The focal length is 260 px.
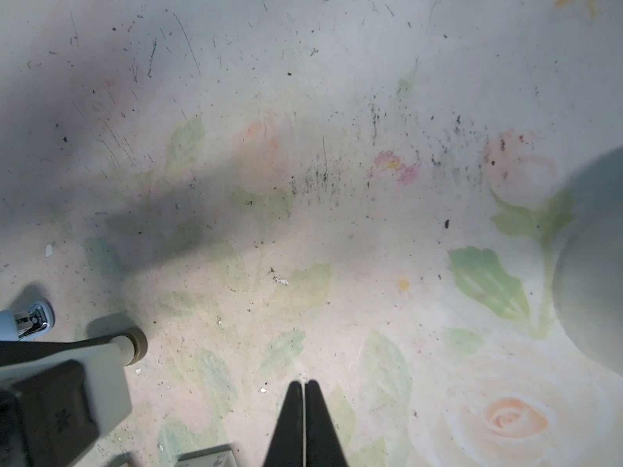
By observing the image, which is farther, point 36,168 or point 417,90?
point 36,168

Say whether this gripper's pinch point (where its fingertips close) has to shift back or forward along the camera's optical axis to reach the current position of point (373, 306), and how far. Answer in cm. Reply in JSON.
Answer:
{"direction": "forward", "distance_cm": 8.2}

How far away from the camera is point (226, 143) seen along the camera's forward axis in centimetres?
19.6

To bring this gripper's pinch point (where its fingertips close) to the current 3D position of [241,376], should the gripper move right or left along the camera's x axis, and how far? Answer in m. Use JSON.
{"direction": "left", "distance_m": 0.048}

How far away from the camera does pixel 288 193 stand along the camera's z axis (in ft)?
0.611

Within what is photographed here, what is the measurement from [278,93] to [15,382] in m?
0.187

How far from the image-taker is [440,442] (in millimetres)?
166

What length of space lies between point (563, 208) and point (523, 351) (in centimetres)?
8.0

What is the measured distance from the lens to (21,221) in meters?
0.241

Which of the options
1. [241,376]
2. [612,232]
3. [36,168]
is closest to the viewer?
[612,232]

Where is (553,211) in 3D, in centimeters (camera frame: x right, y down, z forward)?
(13.5, -1.2, 15.4)

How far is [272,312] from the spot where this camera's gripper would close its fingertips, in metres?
0.100

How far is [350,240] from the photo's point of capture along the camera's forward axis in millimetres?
177

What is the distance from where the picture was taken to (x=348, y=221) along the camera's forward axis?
0.178 meters

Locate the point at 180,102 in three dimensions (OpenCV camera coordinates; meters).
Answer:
(-0.102, -0.095, 0.204)

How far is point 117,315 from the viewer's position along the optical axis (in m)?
0.218

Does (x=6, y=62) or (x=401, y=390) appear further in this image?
(x=6, y=62)

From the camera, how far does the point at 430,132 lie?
16.7 centimetres

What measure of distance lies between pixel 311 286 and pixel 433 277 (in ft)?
0.257

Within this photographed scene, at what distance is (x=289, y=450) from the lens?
6.2 cm

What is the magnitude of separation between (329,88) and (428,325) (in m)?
0.157

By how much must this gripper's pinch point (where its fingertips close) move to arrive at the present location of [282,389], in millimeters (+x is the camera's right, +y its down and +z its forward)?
(-16, 53, 95)

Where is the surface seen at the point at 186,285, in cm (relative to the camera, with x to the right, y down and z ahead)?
(-9.9, 3.9, 20.4)

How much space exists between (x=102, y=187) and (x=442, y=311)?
0.280 meters

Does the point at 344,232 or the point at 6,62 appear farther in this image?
the point at 6,62

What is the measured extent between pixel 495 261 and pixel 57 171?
1.161ft

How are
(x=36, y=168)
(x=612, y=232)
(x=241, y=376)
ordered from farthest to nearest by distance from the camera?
(x=36, y=168) > (x=241, y=376) > (x=612, y=232)
